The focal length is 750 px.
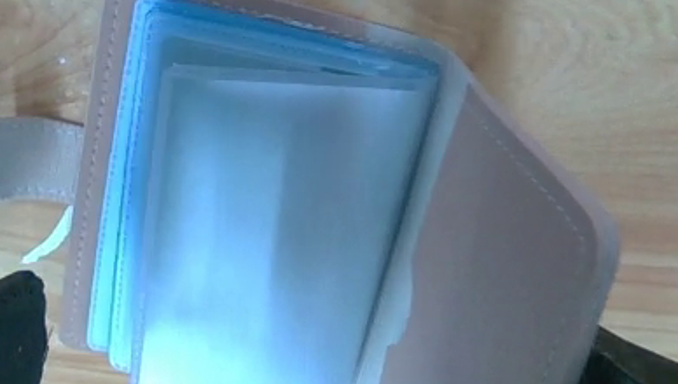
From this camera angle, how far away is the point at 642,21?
170 mm

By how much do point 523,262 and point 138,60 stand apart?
97 millimetres

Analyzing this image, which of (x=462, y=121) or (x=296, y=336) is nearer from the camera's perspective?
(x=462, y=121)

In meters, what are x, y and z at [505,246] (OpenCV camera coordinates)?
(0.026, 0.009, 0.120)

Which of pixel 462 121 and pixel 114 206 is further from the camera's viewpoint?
pixel 114 206

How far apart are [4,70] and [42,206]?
36 mm

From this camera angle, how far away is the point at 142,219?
0.17 m

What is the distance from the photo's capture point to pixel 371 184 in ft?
0.56

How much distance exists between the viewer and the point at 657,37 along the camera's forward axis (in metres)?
0.17

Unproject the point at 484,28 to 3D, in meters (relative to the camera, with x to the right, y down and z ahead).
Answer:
(0.033, -0.037, 0.171)

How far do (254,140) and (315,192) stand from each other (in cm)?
1.8

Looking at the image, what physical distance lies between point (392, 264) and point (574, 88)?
59 millimetres

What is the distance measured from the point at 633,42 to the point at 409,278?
73mm

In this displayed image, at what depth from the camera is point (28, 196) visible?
0.606 feet

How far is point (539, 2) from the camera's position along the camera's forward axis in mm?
169

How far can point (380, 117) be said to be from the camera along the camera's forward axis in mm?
164

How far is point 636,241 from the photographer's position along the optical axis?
19.2 centimetres

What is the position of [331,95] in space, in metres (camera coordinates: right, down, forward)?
(-0.002, -0.020, 0.160)

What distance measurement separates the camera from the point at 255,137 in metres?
0.16

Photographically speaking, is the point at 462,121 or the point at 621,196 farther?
the point at 621,196

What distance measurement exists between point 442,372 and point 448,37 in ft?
0.25
